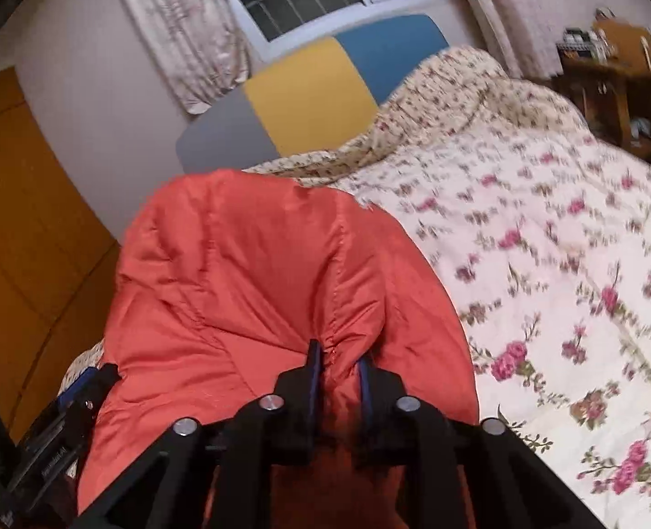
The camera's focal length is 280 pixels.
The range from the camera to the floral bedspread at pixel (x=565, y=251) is 0.176 m.
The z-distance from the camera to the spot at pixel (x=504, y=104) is 0.618 m.
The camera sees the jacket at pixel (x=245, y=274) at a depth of 0.146 m.
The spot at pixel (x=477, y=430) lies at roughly 0.060 m from the camera.
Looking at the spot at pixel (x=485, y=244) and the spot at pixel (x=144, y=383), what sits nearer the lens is the spot at pixel (x=144, y=383).
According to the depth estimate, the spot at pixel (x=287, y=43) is 1.025 m from the camera.
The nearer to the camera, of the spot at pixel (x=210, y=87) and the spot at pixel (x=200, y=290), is the spot at pixel (x=200, y=290).
